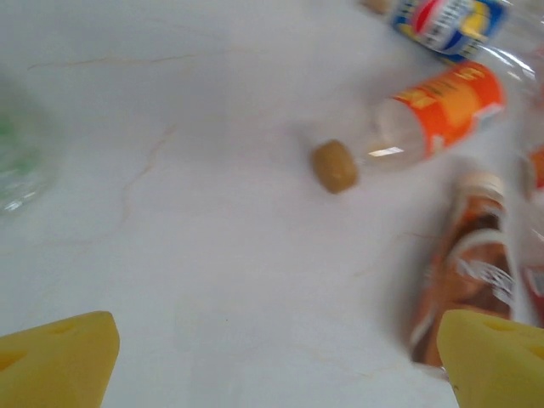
The off-center distance of the brown Nescafe bottle from the gripper centerline is 13.0 centimeters to the right.
The picture puts the brown Nescafe bottle at a depth of 22.2 centimeters.
